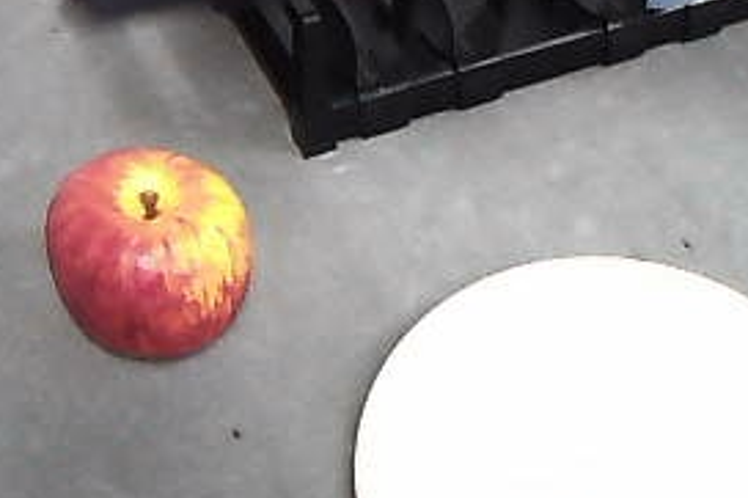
Prompt: What's the actual width across the apple at pixel (144, 224)?
Response: 7.2 cm

